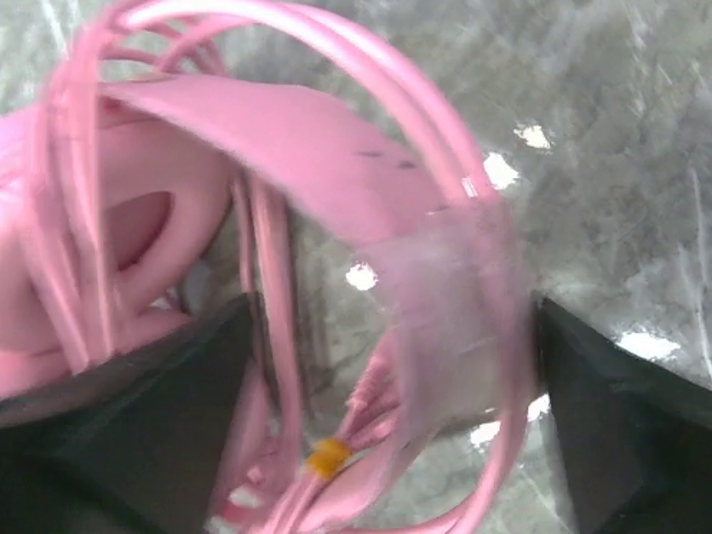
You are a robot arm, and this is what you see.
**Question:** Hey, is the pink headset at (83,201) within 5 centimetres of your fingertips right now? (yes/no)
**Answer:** No.

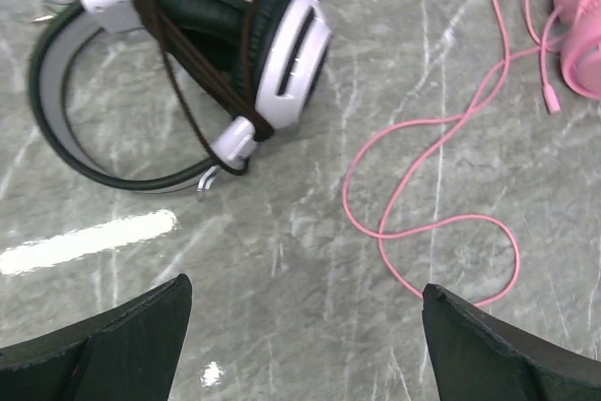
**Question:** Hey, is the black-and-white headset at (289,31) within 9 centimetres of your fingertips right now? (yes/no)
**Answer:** No.

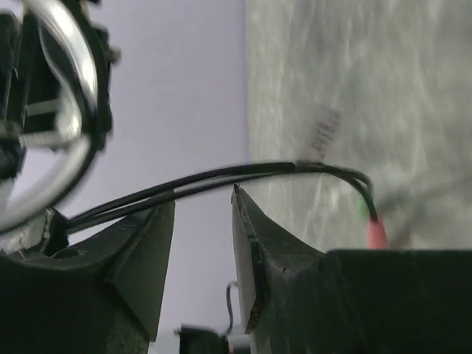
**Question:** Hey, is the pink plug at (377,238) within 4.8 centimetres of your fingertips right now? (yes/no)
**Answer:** No.

